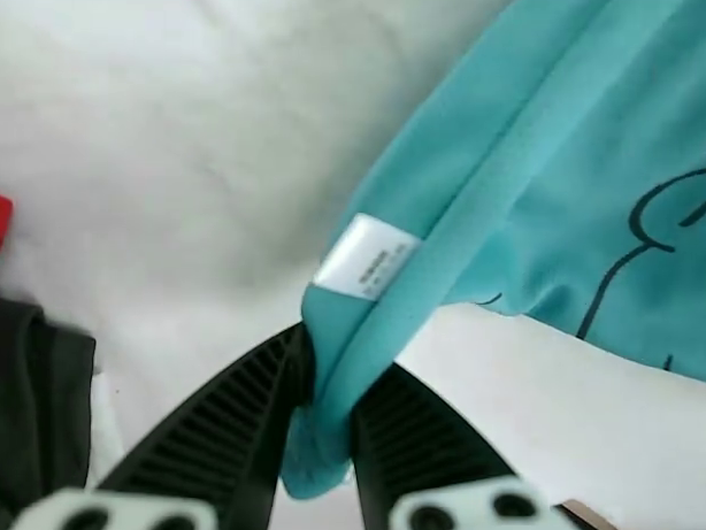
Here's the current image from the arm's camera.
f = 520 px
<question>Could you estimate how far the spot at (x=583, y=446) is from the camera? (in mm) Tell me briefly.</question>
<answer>From the lens, the spot at (x=583, y=446) is about 204mm away.</answer>
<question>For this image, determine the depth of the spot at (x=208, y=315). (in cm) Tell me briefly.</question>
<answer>The spot at (x=208, y=315) sits 16.5cm from the camera.</answer>
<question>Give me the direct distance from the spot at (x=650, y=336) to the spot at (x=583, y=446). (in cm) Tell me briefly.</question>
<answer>distance from the spot at (x=650, y=336) to the spot at (x=583, y=446) is roughly 6.4cm</answer>
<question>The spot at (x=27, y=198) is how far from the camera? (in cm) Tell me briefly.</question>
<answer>The distance from the camera to the spot at (x=27, y=198) is 14.3cm.</answer>
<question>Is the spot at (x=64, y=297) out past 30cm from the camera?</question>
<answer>no</answer>
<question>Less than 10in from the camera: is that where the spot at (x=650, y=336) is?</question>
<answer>yes</answer>
